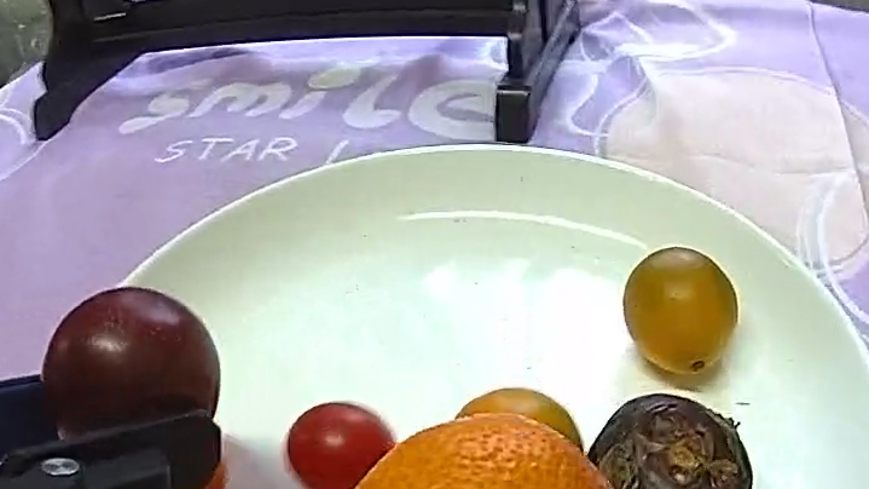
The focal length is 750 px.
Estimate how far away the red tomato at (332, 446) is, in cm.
20.9
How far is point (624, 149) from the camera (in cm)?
33.7
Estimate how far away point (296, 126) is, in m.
0.371
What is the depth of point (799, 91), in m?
0.347
